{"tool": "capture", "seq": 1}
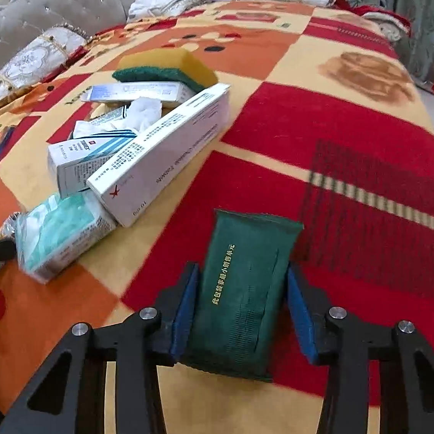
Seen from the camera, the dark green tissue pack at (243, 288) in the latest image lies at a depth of 0.102 m.
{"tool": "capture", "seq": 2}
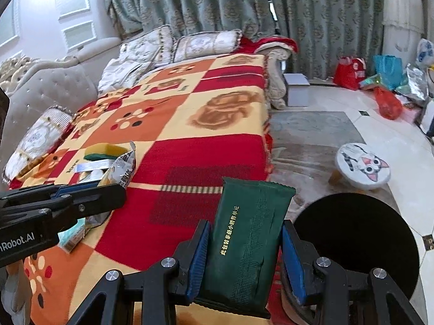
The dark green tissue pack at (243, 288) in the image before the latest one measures 0.038 m across.
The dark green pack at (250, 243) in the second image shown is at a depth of 0.102 m.
